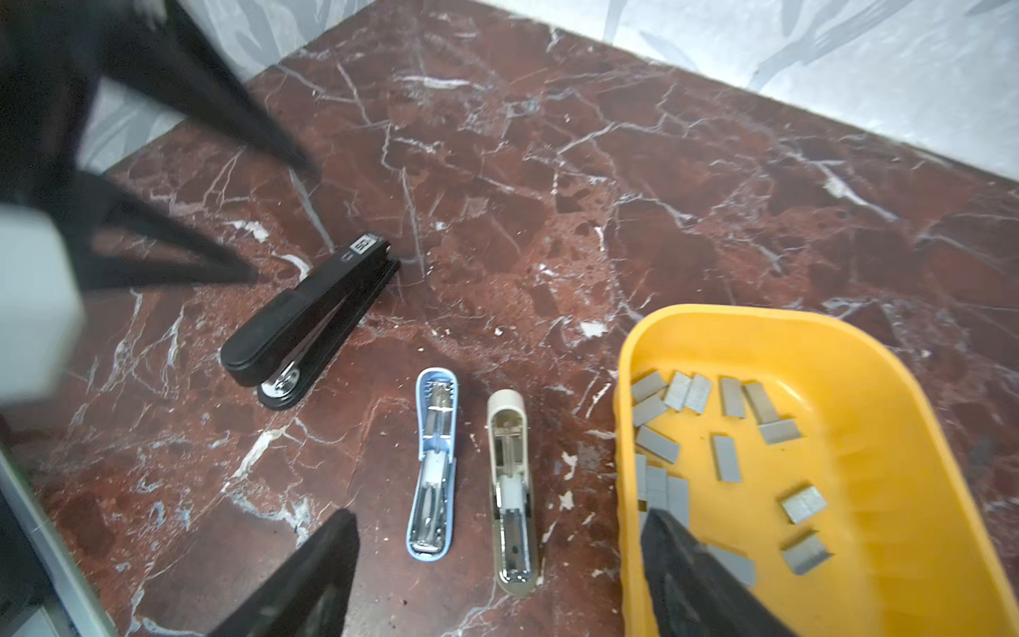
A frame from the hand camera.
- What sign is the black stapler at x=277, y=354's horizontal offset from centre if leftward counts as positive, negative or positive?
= positive
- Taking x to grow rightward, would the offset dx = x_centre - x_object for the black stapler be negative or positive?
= positive
